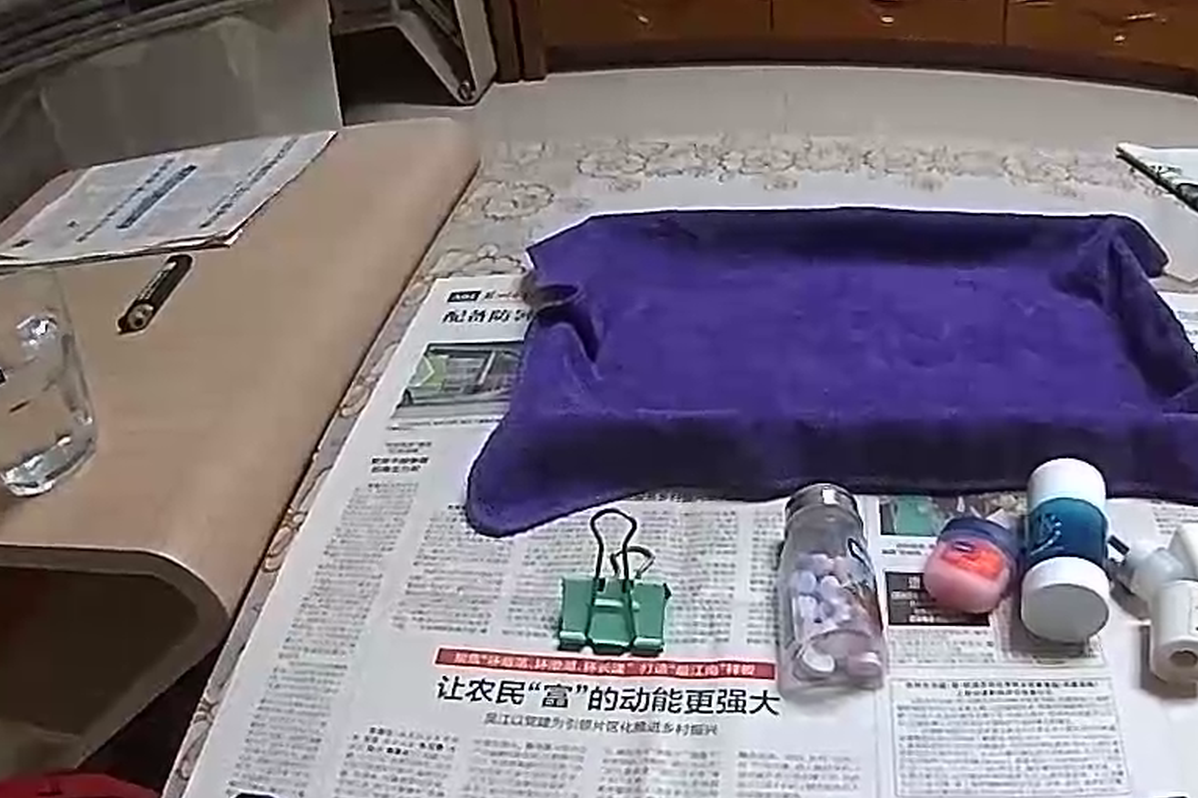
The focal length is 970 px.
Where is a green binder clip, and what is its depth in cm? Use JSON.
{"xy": [616, 598], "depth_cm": 38.7}
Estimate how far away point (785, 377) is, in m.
0.49
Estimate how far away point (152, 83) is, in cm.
129.5
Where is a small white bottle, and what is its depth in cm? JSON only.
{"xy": [1175, 629], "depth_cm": 33.6}
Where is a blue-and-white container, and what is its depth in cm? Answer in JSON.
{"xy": [1062, 571], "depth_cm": 34.7}
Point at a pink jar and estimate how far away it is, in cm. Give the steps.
Pixel: (968, 564)
Edges: (953, 615), (988, 517)
Size in pixels = √((988 - 953)² + (615 - 517)²) = 104 px
Physical size ≈ 4.3 cm
Distance from the camera = focal length · physical size / size in pixels = 970 · 4.3 / 104 = 40.1 cm
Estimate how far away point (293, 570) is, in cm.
40.9
